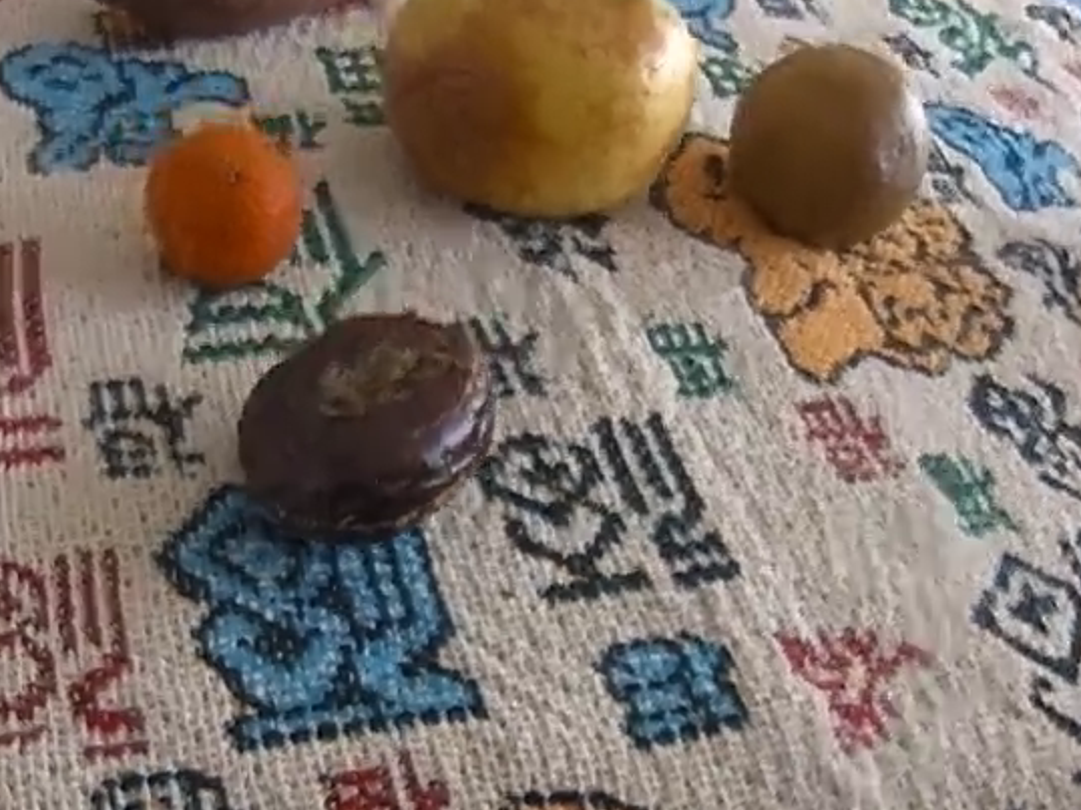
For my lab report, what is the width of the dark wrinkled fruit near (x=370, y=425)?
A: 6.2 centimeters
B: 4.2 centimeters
B

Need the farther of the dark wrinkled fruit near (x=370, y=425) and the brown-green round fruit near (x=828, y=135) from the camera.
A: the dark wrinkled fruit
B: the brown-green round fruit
B

